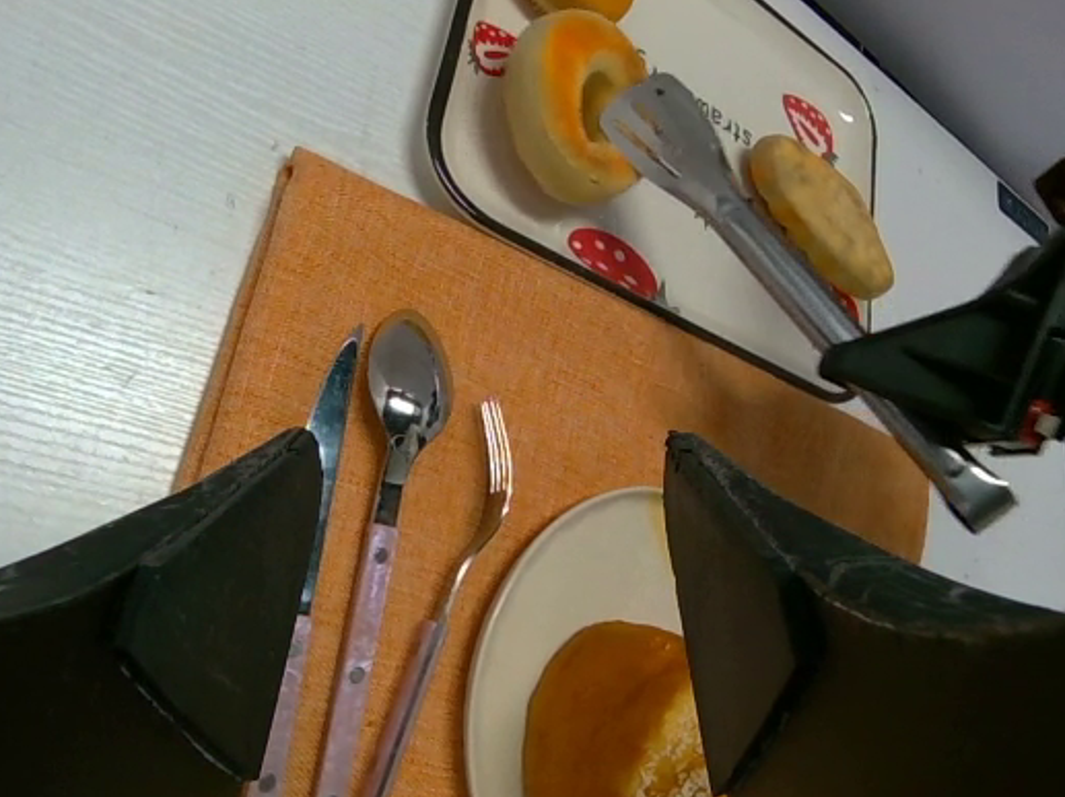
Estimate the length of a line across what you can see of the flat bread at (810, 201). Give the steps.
True size ~ 13.1 cm
Edge pixels: (758, 141), (887, 291)
Size in pixels = sqrt((887 - 758)**2 + (291 - 141)**2) = 198 px
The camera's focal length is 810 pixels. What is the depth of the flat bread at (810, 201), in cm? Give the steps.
Depth = focal length * true size / size in pixels = 810 * 13.1 / 198 = 53.6 cm
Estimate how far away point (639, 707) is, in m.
0.31
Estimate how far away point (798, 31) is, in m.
0.58
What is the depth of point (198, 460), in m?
0.30
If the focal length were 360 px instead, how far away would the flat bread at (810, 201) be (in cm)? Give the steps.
Depth = focal length * true size / size in pixels = 360 * 13.1 / 198 = 23.8 cm
